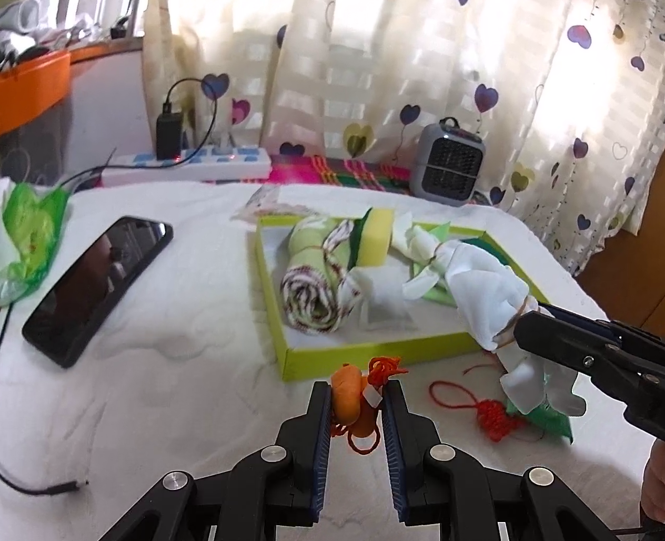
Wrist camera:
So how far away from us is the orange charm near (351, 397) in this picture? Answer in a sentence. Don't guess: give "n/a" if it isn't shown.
The distance between the lens and the orange charm near (351, 397) is 4.1 inches.
